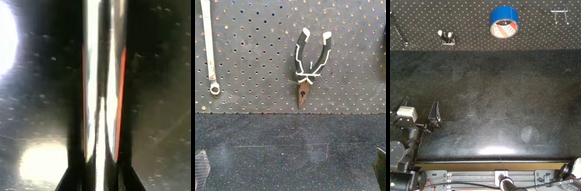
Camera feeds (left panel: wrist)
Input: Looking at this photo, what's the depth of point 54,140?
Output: around 9.3 cm
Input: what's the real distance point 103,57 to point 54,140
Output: around 3.5 cm
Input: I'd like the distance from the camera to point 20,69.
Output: around 8.0 cm
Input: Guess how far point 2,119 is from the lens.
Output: around 9.0 cm
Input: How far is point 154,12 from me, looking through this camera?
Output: around 7.2 cm
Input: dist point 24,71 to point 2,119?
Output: around 1.9 cm
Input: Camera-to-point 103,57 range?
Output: around 7.6 cm
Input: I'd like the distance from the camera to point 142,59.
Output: around 7.9 cm
